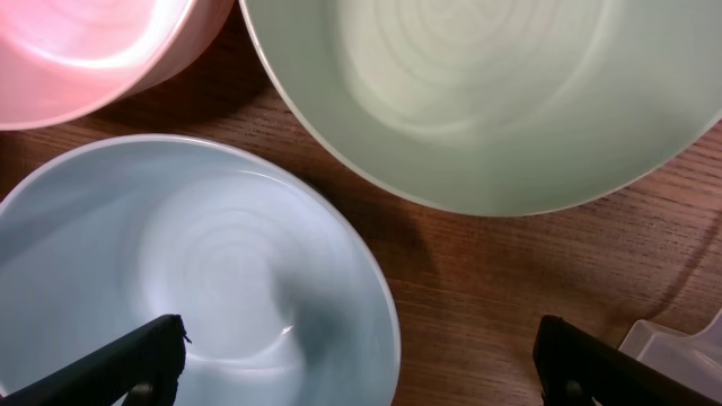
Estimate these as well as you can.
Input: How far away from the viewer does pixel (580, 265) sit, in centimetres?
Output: 14.2 centimetres
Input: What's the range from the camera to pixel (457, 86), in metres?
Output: 0.125 metres
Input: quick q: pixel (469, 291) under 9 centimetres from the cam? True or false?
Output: False
